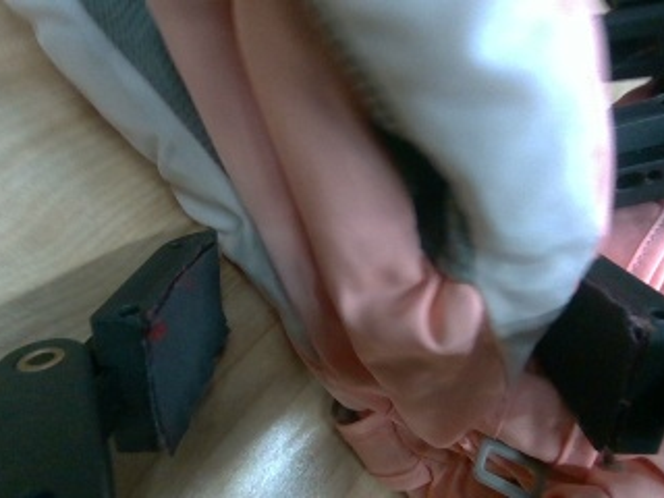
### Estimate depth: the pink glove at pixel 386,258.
2.8 in

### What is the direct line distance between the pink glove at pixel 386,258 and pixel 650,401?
1.8 in

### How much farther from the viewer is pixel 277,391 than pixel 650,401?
1.6 in

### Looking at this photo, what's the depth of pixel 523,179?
2.5 in

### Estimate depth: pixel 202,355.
3.2 in

